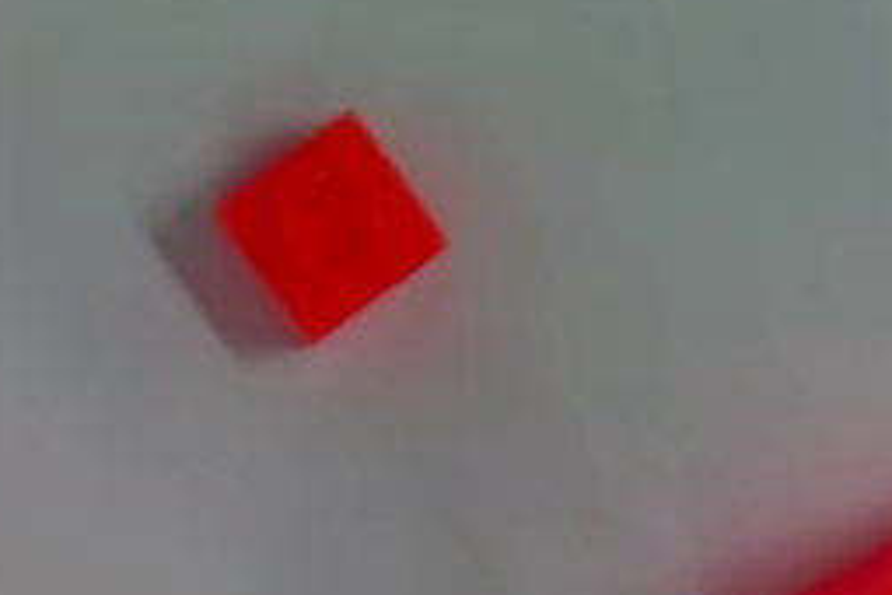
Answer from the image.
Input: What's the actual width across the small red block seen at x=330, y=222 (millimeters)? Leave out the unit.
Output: 15
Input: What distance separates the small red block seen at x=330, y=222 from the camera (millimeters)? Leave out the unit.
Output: 187
